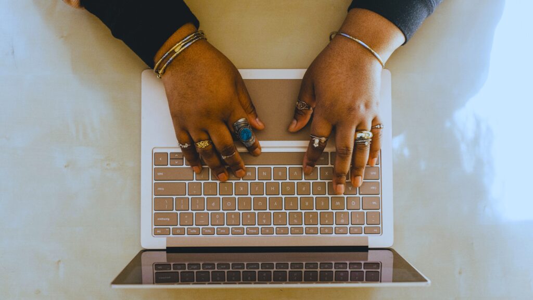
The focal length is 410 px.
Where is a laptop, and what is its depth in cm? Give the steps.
Position in the image: (263, 206)
Opposite edges: (141, 191), (393, 223)
Span in pixels = sqrt((393 - 141)**2 + (223 - 191)**2) = 254 px
Actual span ~ 30.1 cm
Depth = focal length * actual span / span in pixels = 410 * 30.1 / 254 = 48.6 cm
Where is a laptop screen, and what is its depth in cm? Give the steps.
Position in the image: (269, 269)
Opposite edges: (124, 269), (414, 269)
Span in pixels = 414 - 124 = 290 px
Actual span ~ 31.4 cm
Depth = focal length * actual span / span in pixels = 410 * 31.4 / 290 = 44.4 cm
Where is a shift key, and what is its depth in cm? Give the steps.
Position in the image: (173, 174)
Opposite edges: (153, 173), (192, 174)
Span in pixels = sqrt((192 - 153)**2 + (174 - 173)**2) = 39 px
Actual span ~ 4.6 cm
Depth = focal length * actual span / span in pixels = 410 * 4.6 / 39 = 48.4 cm
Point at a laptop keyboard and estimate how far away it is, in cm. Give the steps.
Position in the image: (263, 199)
Opposite edges: (152, 195), (381, 204)
Span in pixels = sqrt((381 - 152)**2 + (204 - 195)**2) = 229 px
Actual span ~ 27.2 cm
Depth = focal length * actual span / span in pixels = 410 * 27.2 / 229 = 48.7 cm
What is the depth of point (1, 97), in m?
0.51
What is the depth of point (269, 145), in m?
0.49
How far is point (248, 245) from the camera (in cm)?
48.2
